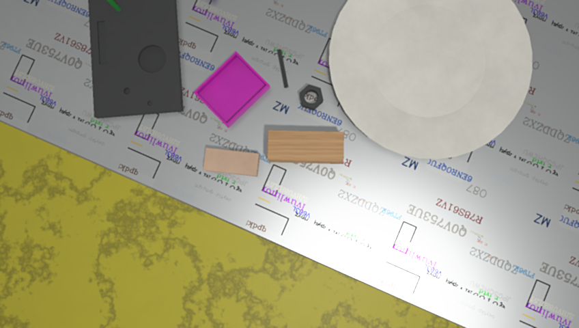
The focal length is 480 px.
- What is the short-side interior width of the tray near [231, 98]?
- About 5.2 centimeters
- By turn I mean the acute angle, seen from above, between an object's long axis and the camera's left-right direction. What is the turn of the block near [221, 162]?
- About 6 deg
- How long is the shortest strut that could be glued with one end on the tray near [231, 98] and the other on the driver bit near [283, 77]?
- About 1.6 centimeters
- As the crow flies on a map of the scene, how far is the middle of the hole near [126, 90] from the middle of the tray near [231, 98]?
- About 12.4 centimeters
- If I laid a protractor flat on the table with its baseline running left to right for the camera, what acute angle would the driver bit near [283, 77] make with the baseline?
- About 79 deg
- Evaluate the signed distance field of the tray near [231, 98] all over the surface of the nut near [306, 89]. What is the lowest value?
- About 3.6 centimeters
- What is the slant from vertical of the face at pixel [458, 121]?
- About 72 deg
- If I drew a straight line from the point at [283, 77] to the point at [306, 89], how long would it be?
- About 3.3 centimeters
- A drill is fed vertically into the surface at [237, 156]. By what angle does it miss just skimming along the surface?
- About 90 deg
